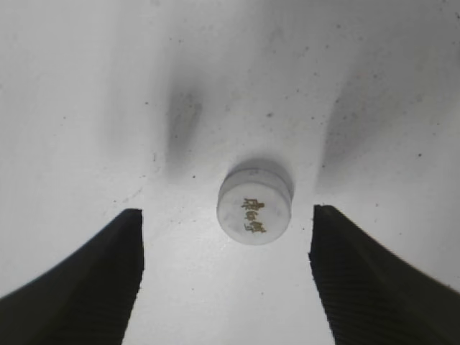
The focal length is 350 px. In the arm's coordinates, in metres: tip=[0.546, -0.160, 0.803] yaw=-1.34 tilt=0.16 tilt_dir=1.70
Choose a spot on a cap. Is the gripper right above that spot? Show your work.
Cap: at (255, 205)
Where the gripper would land: (233, 209)
Offset right in the image ≈ 0.009 m
Offset up in the image ≈ 0.002 m
Image right, in the arm's axes = (cos(yaw), sin(yaw)) = (cos(-1.34), sin(-1.34)) = (0.229, -0.973)
Image up, in the arm's axes = (-sin(yaw), cos(yaw)) = (0.973, 0.229)
Move = offset right · image right + offset up · image up = 0.009 · (0.229, -0.973) + 0.002 · (0.973, 0.229) = (0.004, -0.008) m
Target = tip + move = (0.546, -0.160) + (0.004, -0.008) = (0.550, -0.168) m
Distance to move = √(0.004² + (-0.008)²) = 0.009 m
Lined up (within 0.02 m)? 0.009 < 0.02, so yes
